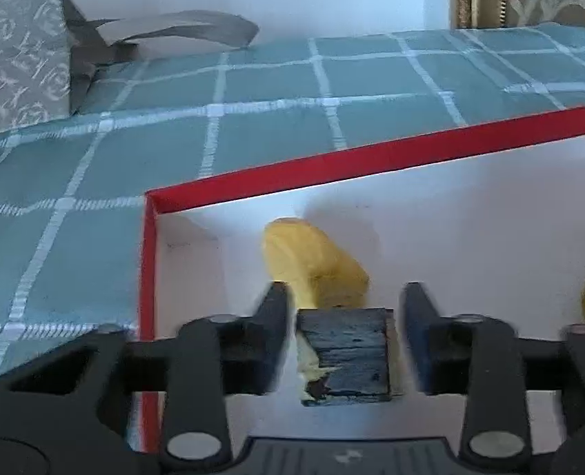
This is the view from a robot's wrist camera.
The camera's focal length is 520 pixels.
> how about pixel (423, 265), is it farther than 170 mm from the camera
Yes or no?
Yes
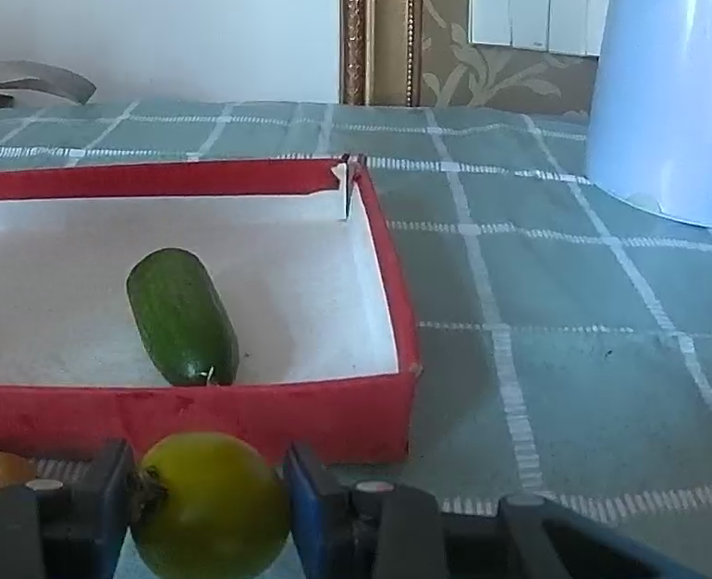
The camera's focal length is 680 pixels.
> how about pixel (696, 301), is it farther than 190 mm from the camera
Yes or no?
Yes
